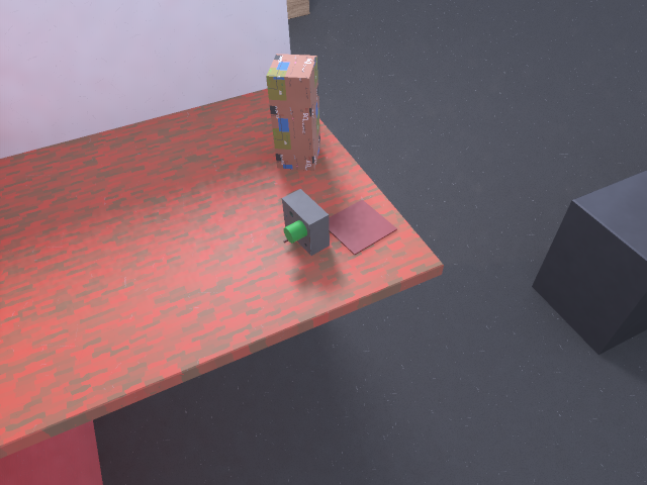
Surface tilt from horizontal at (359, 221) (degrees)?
roughly 0 deg

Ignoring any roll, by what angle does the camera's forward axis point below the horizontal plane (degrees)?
roughly 47 deg

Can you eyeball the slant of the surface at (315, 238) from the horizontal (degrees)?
roughly 90 deg

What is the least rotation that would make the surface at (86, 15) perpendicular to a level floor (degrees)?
roughly 0 deg

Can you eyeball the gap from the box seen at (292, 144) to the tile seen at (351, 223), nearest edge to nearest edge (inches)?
roughly 5 inches

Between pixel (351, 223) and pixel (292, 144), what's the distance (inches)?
roughly 8 inches

